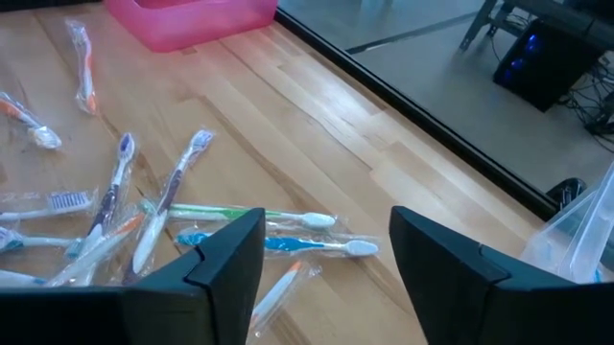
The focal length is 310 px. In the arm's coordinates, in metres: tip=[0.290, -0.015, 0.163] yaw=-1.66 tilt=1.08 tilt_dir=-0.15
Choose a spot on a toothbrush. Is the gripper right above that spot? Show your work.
Toothbrush: pixel (41, 134)
Going straight down, the gripper lands at: (290, 342)
Error right in the picture ≈ -0.261 m
Error up in the picture ≈ 0.172 m
Picture right, in the arm's axes = (cos(yaw), sin(yaw)) = (cos(-1.66), sin(-1.66)) = (-0.089, -0.996)
Picture up, in the arm's axes = (-sin(yaw), cos(yaw)) = (0.996, -0.089)
Move = error right × picture right + error up × picture up = -0.261 × (-0.089, -0.996) + 0.172 × (0.996, -0.089) = (0.195, 0.245) m
Target = tip + move = (0.290, -0.015) + (0.195, 0.245) = (0.485, 0.230) m
Length of the move = √(0.195² + 0.245²) = 0.313 m
Lined up (within 0.02 m)? 0.313 ≥ 0.02, so no
